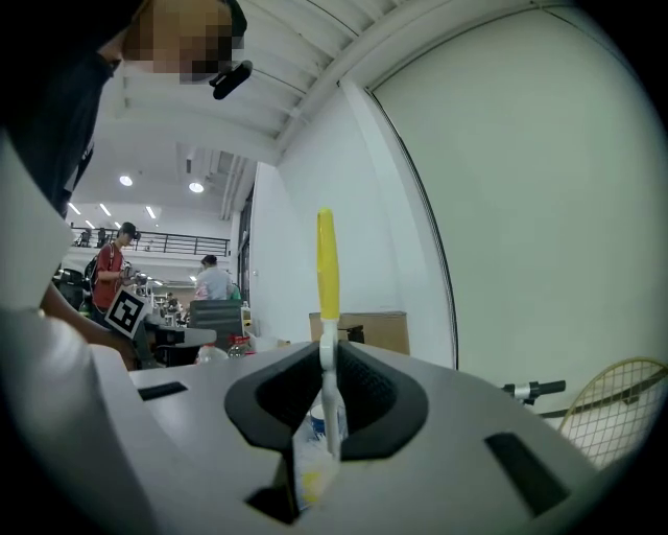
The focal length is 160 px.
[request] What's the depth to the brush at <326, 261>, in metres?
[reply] 0.11 m
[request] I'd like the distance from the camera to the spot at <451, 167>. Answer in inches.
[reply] 21 in
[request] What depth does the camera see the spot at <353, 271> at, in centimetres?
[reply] 73 cm
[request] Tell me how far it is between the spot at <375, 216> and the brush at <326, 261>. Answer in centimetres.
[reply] 61 cm
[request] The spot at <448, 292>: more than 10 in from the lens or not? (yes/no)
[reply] yes
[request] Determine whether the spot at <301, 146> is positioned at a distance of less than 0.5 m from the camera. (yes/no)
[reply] no
